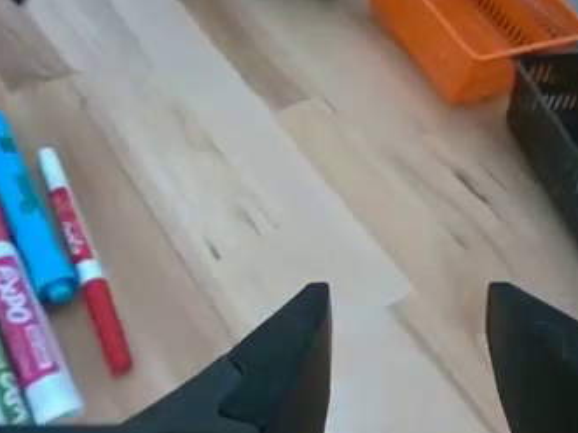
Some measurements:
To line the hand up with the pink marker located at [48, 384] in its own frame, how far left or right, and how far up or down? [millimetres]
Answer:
left by 137 mm, then down by 96 mm
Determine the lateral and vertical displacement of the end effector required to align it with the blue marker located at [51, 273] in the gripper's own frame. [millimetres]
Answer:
left by 151 mm, then down by 66 mm
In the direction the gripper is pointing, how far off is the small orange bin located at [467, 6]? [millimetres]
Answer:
412 mm
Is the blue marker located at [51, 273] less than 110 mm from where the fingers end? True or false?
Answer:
false
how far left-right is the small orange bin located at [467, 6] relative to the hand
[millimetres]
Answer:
right by 84 mm
